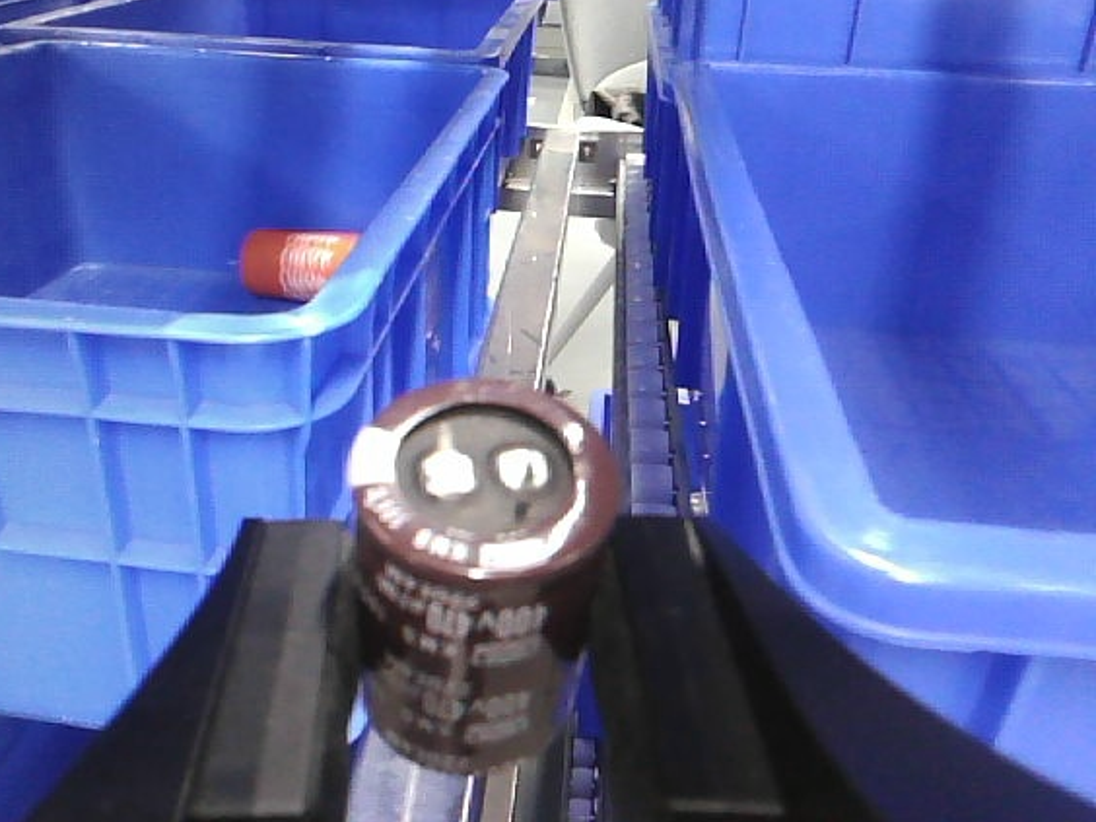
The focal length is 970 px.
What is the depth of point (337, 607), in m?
0.09
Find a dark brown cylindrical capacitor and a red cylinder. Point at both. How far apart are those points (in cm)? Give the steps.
Dark brown cylindrical capacitor: at (480, 576), depth ≈ 8.9 cm
Red cylinder: at (296, 255), depth ≈ 65.7 cm
Difference in the image plane ≈ 14.1 cm
Depth difference = 65.7 - 8.9 = 56.8 cm
Total distance = sqrt(difference in the image plane^2 + depth difference^2) = sqrt(14.1^2 + 56.8^2) = 58.5 cm
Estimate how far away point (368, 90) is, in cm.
61.3
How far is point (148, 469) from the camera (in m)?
0.27
